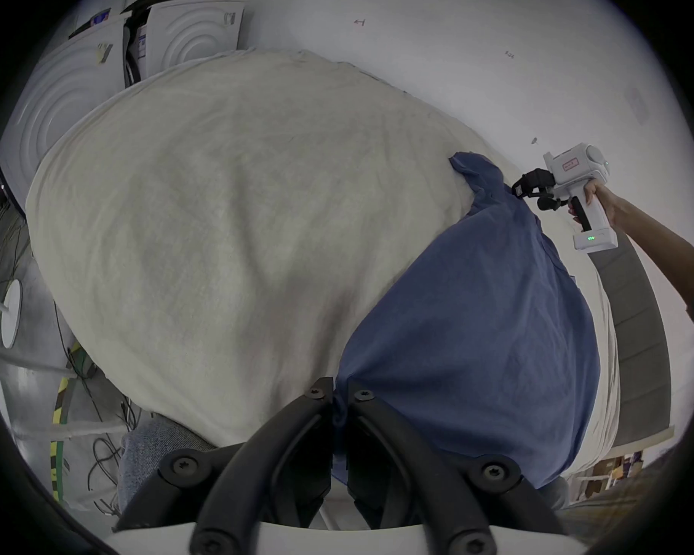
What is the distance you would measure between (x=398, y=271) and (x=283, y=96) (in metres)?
0.351

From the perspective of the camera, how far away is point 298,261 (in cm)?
14.9

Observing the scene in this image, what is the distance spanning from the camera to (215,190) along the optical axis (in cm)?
15.3

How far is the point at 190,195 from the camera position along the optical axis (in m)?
0.144

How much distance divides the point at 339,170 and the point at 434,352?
0.195 meters

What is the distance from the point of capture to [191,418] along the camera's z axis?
89mm

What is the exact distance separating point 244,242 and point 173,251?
5.4cm

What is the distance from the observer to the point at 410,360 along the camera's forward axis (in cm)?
14.8

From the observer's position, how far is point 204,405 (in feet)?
0.306

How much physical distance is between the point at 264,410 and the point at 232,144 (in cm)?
24.7

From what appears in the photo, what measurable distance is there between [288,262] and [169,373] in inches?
4.24

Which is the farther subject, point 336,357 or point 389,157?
point 389,157

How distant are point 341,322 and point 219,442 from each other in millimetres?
113

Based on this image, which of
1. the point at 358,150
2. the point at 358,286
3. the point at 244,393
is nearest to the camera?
the point at 244,393

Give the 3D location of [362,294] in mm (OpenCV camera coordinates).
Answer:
(11, 12, 154)

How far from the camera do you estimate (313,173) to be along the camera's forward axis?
0.196m

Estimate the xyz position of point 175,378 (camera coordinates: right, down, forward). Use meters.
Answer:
(-0.101, 0.059, 0.092)

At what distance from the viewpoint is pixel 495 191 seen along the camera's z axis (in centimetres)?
30.0

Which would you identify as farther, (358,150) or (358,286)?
(358,150)

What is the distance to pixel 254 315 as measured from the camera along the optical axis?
12.4 cm

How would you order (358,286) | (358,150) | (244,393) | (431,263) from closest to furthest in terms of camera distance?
(244,393), (358,286), (431,263), (358,150)

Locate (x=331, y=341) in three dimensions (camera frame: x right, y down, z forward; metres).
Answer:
(-0.010, 0.041, 0.134)

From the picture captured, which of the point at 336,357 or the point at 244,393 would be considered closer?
the point at 244,393
